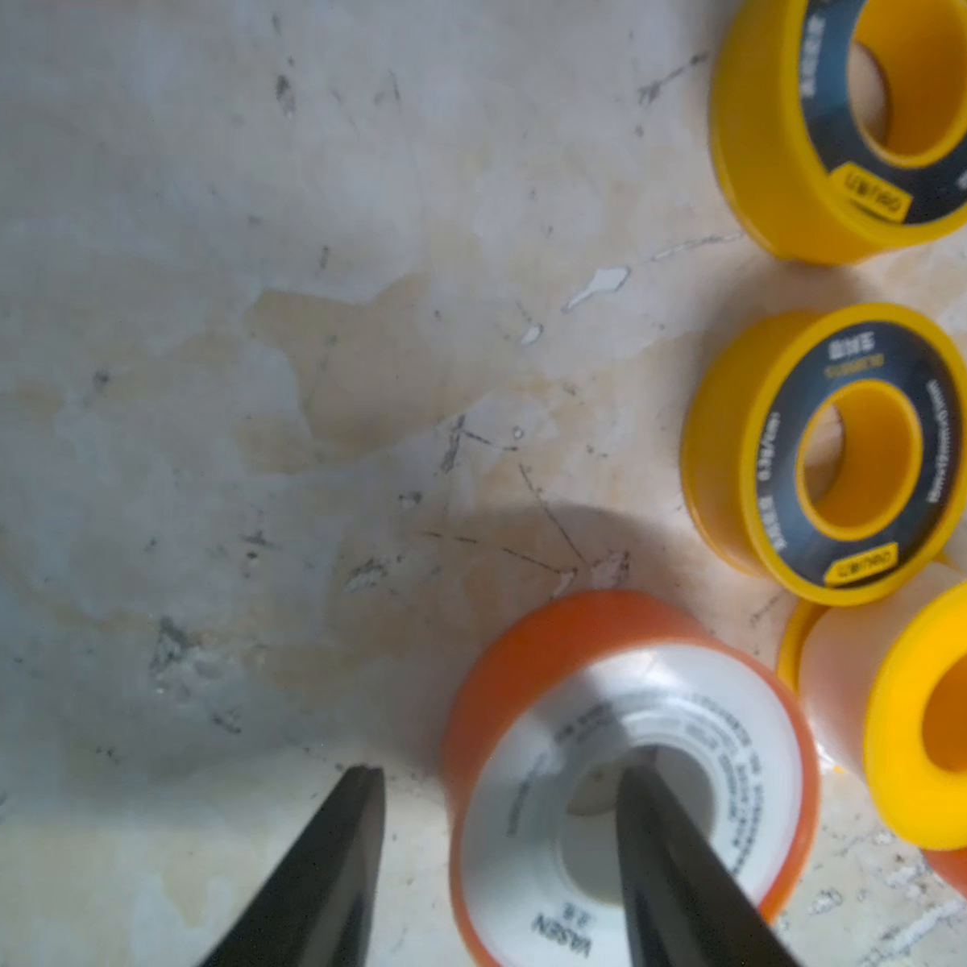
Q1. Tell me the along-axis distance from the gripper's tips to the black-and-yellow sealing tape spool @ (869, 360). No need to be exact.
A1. 4 centimeters

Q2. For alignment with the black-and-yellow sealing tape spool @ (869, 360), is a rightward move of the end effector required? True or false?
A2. True

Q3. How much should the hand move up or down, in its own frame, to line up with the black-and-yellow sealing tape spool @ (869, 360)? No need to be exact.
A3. 6 centimeters up

